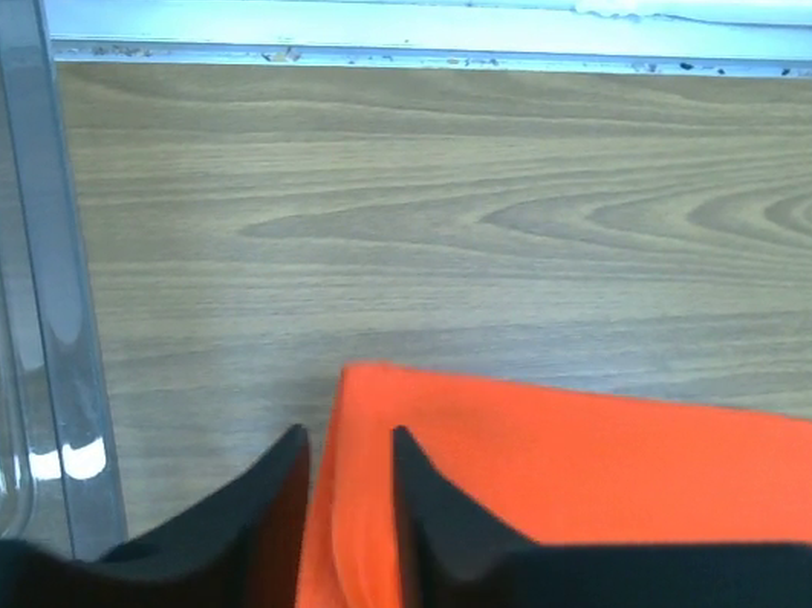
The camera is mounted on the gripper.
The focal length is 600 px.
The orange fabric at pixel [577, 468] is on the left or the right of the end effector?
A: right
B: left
A: right
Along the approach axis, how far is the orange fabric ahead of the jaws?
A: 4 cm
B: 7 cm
A: 4 cm
